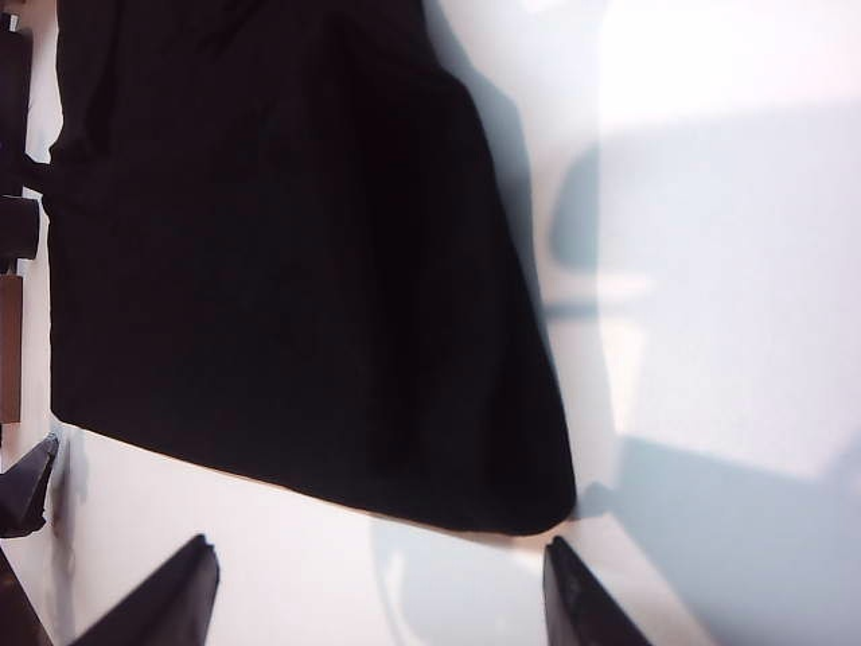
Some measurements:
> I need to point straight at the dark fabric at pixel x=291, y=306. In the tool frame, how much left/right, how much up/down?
Left by 46 mm, down by 28 mm
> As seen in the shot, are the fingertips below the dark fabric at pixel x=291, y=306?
Yes
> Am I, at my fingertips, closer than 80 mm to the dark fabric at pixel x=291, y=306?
No
